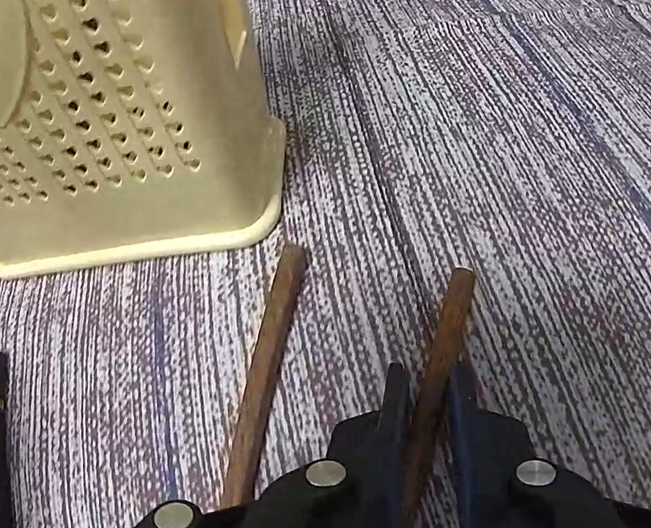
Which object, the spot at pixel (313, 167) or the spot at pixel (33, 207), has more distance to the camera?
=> the spot at pixel (313, 167)
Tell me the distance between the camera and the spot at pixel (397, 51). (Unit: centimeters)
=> 20.9 centimetres
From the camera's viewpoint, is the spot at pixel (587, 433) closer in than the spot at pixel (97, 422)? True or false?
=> true
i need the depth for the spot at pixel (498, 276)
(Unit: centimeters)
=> 14.0 centimetres
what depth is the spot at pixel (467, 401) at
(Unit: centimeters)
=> 10.2 centimetres
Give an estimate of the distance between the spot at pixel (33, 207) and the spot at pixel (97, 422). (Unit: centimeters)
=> 7.2 centimetres
